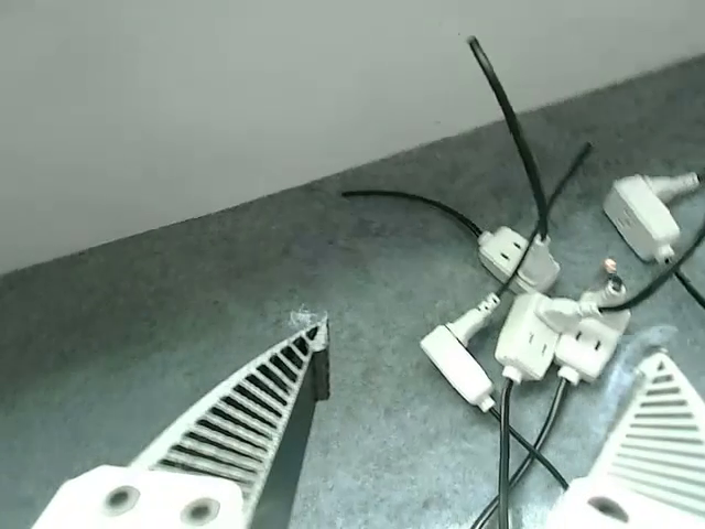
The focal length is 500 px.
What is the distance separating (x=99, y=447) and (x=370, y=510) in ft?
0.68

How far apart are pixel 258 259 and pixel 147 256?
106 millimetres

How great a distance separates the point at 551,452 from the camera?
301mm

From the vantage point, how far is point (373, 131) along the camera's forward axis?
39.8cm

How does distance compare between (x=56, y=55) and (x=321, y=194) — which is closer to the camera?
(x=56, y=55)

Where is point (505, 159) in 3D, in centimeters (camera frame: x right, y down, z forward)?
(12.1, -8.5, 39.5)

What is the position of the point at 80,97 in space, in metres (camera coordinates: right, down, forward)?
(-0.180, -0.112, 0.331)

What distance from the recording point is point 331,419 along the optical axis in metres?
0.34

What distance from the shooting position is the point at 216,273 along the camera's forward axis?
0.41m

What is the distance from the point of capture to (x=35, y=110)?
334 millimetres

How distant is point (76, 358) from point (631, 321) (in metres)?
0.42

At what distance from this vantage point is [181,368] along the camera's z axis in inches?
14.98

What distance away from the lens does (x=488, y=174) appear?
39.3cm

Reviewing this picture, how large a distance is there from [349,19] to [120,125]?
0.578ft

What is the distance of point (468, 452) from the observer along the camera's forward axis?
1.019ft

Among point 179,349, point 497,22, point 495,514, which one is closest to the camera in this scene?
point 495,514

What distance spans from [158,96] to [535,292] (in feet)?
0.93

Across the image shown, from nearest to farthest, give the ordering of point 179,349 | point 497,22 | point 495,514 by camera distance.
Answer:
point 495,514 → point 497,22 → point 179,349

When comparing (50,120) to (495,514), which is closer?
(495,514)

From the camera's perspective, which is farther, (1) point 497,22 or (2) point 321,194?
(2) point 321,194

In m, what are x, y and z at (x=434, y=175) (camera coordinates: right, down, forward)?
(0.066, -0.074, 0.404)

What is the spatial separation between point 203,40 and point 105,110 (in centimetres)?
9.0

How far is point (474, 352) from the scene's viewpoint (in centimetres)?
33.7
